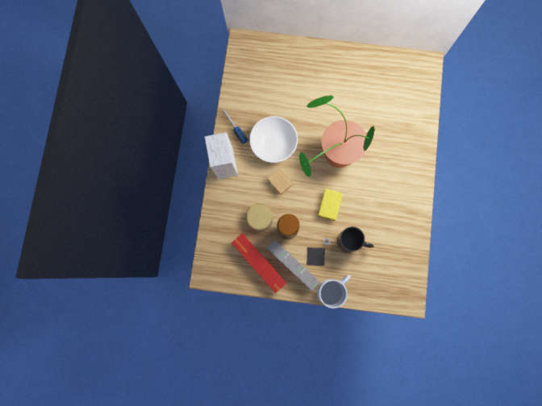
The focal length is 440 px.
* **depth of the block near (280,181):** 1.4 meters
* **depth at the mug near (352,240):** 1.4 meters
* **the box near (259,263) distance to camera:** 1.3 meters
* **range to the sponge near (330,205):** 1.4 meters
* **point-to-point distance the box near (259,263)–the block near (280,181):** 0.3 meters
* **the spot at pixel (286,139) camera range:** 1.4 meters
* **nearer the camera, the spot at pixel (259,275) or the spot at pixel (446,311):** the spot at pixel (259,275)
